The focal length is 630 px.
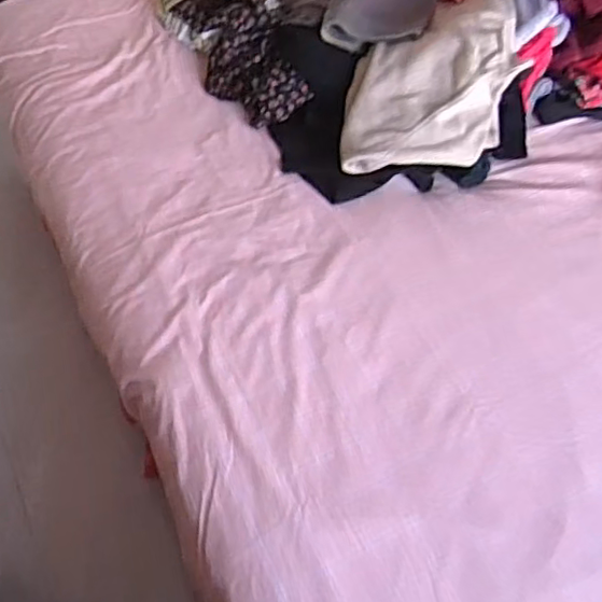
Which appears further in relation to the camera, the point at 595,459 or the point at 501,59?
the point at 501,59

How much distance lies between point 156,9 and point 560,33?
35.27 inches

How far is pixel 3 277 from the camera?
5.287 feet

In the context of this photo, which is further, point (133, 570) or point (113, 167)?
point (133, 570)

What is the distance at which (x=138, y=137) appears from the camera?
1237mm

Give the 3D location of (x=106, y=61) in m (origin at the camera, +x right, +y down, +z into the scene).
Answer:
(-0.443, -0.543, 1.349)

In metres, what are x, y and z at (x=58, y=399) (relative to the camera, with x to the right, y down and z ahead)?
(-0.592, 0.240, 1.469)

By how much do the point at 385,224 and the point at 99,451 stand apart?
84.0 centimetres

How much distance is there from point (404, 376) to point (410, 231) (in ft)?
0.99

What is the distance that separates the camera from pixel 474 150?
1.22 metres

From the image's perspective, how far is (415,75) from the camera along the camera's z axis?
121.7 cm

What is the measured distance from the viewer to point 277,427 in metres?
0.98

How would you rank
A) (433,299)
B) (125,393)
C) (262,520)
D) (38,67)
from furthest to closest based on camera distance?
(38,67) → (433,299) → (125,393) → (262,520)

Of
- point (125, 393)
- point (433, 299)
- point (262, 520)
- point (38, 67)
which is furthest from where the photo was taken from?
point (38, 67)

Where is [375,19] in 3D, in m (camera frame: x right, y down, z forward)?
(0.145, -0.572, 1.287)

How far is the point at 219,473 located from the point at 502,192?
785 mm

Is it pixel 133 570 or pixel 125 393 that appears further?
pixel 133 570

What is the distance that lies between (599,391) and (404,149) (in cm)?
52.9

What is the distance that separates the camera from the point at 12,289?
1.60 m

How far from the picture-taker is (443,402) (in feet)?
3.45

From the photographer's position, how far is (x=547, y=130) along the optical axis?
138.3 centimetres

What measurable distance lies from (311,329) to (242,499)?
30.4 cm

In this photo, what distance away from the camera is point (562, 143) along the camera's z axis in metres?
1.37
